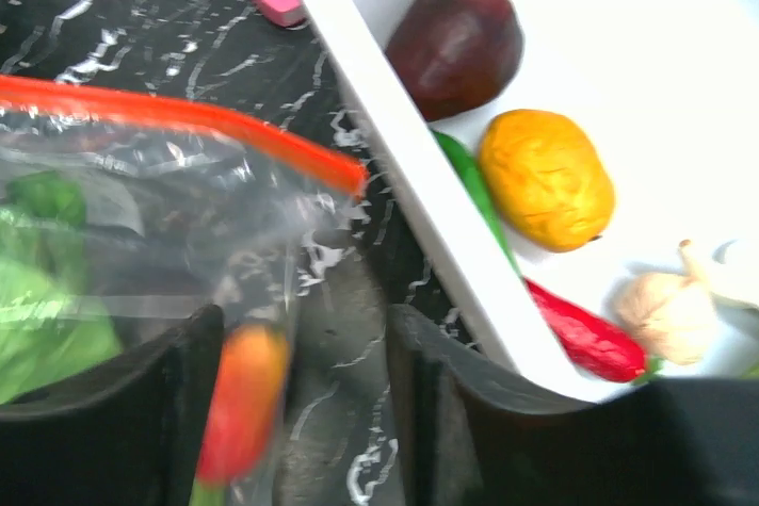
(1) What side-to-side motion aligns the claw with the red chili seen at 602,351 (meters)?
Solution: Measured sideways from the fingers, the position of the red chili seen at 602,351 is 0.159 meters to the right.
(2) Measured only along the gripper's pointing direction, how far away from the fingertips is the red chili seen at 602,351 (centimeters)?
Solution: Projected onto the approach axis, the distance from the fingertips to the red chili seen at 602,351 comes to 3.7 centimeters.
